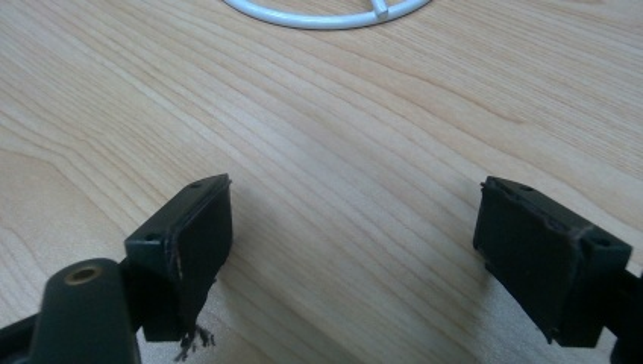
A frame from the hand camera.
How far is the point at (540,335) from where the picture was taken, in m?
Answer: 0.092 meters
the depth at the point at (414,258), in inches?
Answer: 4.0 inches
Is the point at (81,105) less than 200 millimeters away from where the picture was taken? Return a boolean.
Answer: True
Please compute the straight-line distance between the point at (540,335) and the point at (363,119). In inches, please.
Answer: 3.5 inches
